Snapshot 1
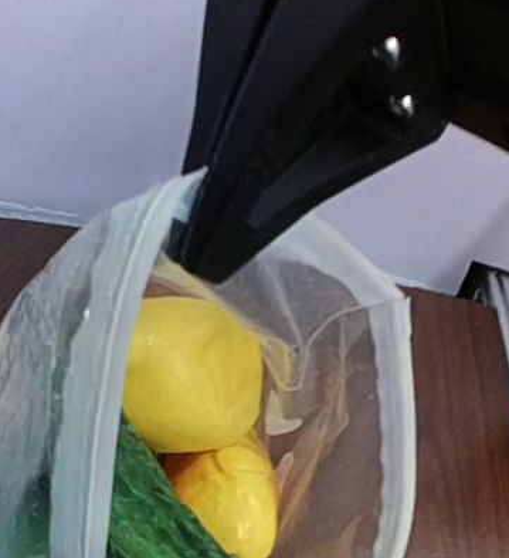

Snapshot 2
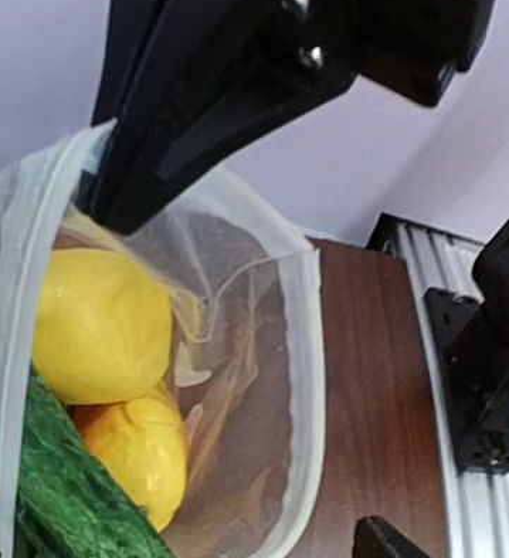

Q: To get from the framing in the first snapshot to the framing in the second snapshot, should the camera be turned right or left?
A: Right
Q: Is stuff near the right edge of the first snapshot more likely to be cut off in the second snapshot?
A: No
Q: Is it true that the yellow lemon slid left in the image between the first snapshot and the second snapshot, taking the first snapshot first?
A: Yes
